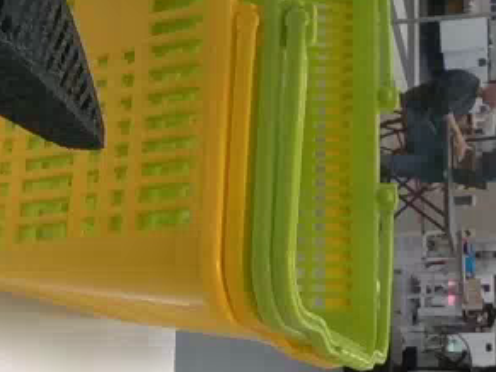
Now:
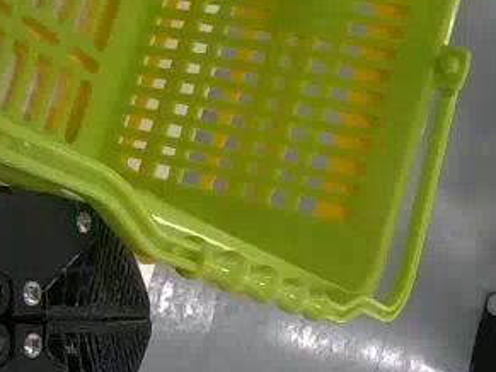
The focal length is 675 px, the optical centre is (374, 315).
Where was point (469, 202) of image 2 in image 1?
hidden
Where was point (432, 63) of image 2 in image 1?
[377, 197]
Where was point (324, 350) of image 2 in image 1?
out of view
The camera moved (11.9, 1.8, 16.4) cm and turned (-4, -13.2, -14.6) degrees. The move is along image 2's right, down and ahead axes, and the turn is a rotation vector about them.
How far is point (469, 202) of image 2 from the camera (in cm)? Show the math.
In image 1: hidden, so can't triangulate
Estimated depth ≈ 354.0 cm
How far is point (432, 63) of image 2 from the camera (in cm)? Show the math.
In image 1: (377, 197)
Lens distortion: small
Without the rotation = (377, 197) rotated by (4, 13.2, 14.6) degrees = (573, 168)
Disparity in x = 573 - 432 = 141 px
Pixels from centre = 573 - 374 = 199 px
Depth = (focal length × move right - pixels from centre × move ahead) / disparity = (675 × 11.9 - 199 × 16.4) / 141 = (8032.5 - 3263.6) / 141 = 4768.9 / 141 = 33.8 cm
